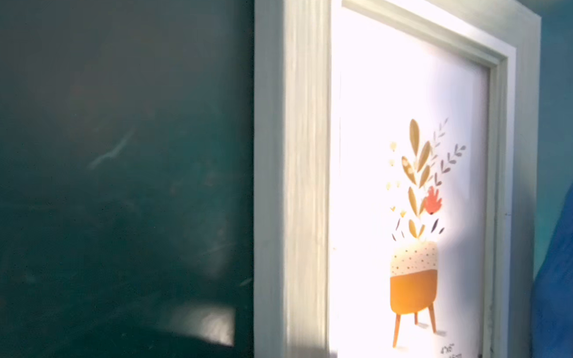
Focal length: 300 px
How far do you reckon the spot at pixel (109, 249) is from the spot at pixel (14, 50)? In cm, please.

5 centimeters.

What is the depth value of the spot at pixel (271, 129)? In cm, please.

8 centimeters.

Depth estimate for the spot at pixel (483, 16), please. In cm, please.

13 centimeters.

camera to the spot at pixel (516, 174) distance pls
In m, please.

0.14 meters.

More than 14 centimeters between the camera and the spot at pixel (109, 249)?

No.

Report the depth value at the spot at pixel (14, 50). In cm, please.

7 centimeters.

